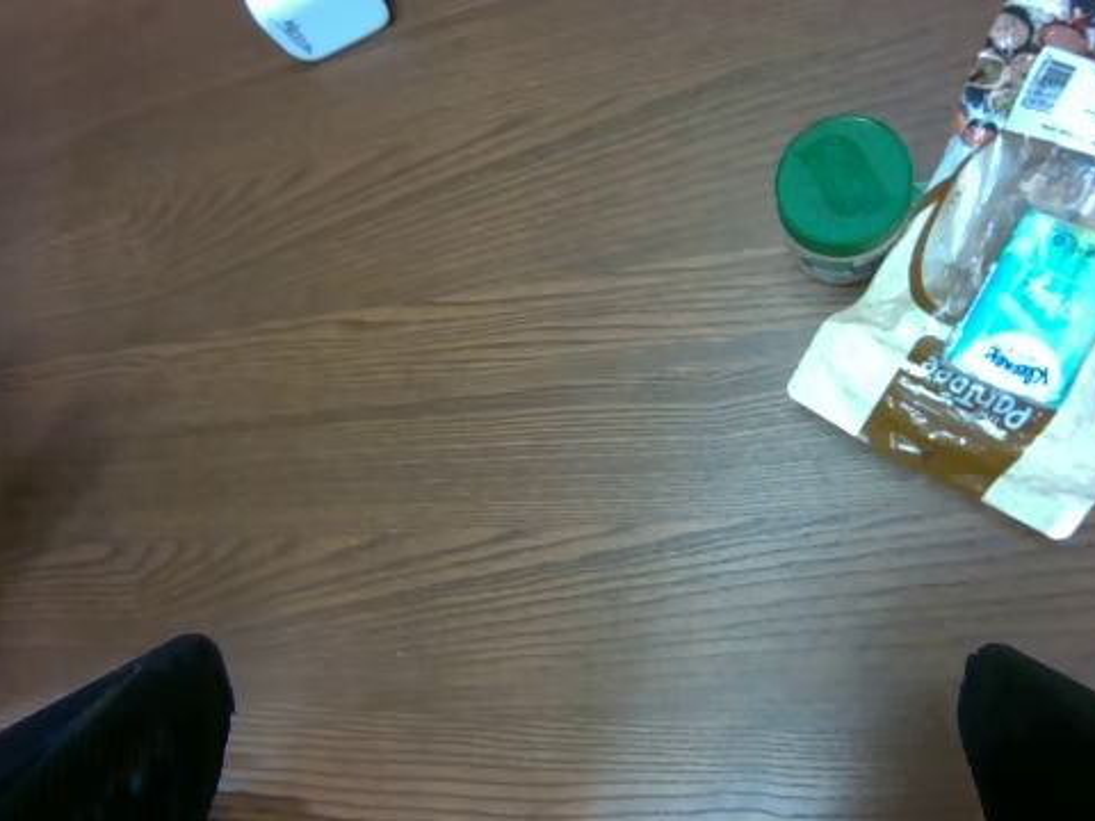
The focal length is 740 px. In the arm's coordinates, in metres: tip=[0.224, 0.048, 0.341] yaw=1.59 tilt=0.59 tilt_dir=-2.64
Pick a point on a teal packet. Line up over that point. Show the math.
Teal packet: pixel (1055, 293)
Spot straight below the gripper: (792, 519)
Offset right in the picture: about 0.116 m
Offset up in the picture: about 0.104 m
Picture right, in the arm's axes = (cos(yaw), sin(yaw)) = (cos(1.59), sin(1.59)) = (-0.019, 1.000)
Picture up, in the arm's axes = (-sin(yaw), cos(yaw)) = (-1.000, -0.019)
Move = offset right * picture right + offset up * picture up = 0.116 * (-0.019, 1.000) + 0.104 * (-1.000, -0.019) = (-0.106, 0.114) m
Goal = tip + move = (0.224, 0.048) + (-0.106, 0.114) = (0.118, 0.162) m
Length of the move = sqrt((-0.106)^2 + 0.114^2) = 0.156 m
Lined up before moving (within 0.02 m)? 0.156 >= 0.02, so no
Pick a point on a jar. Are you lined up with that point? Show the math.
Jar: pixel (847, 169)
Spot straight below the gripper: (792, 519)
Offset right in the picture: about 0.033 m
Offset up in the picture: about 0.172 m
Picture right, in the arm's axes = (cos(yaw), sin(yaw)) = (cos(1.59), sin(1.59)) = (-0.019, 1.000)
Picture up, in the arm's axes = (-sin(yaw), cos(yaw)) = (-1.000, -0.019)
Move = offset right * picture right + offset up * picture up = 0.033 * (-0.019, 1.000) + 0.172 * (-1.000, -0.019) = (-0.173, 0.030) m
Goal = tip + move = (0.224, 0.048) + (-0.173, 0.030) = (0.051, 0.078) m
Length of the move = sqrt((-0.173)^2 + 0.030^2) = 0.176 m
Lined up (within 0.02 m)? 0.176 >= 0.02, so no
